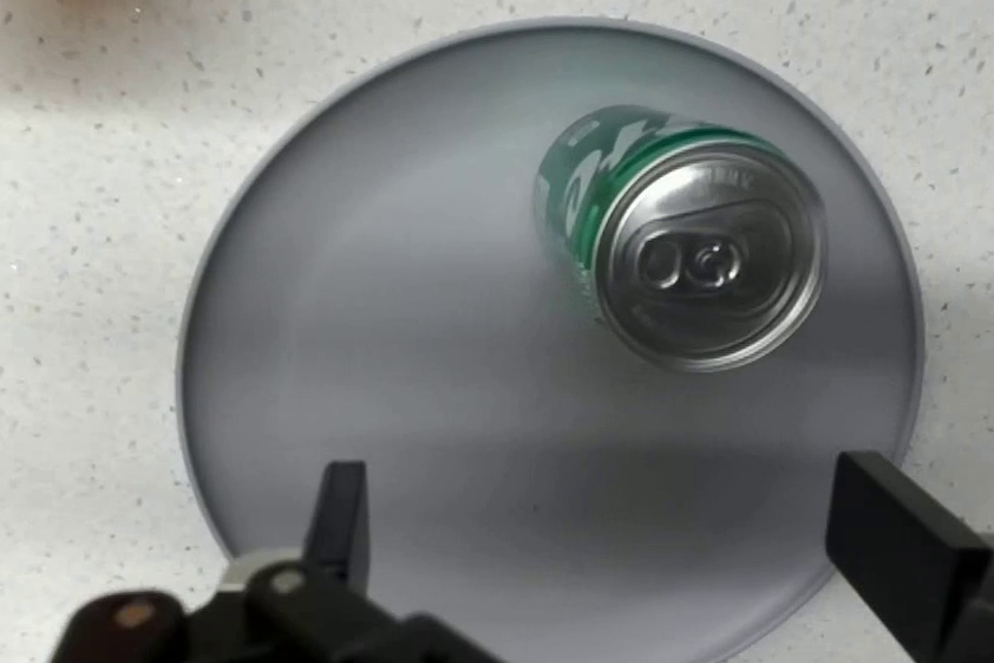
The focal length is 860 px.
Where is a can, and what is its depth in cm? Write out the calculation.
Location: (679, 207)
Edges: (647, 357), (706, 123)
Size in pixels = sqrt((706 - 647)**2 + (357 - 123)**2) = 241 px
Actual size ~ 5.4 cm
Distance from the camera = focal length * actual size / size in pixels = 860 * 5.4 / 241 = 19.3 cm
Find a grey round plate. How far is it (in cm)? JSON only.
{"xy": [600, 491], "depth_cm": 33.6}
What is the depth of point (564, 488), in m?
0.335
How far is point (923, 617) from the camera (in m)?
0.131
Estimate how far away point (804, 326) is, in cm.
31.1
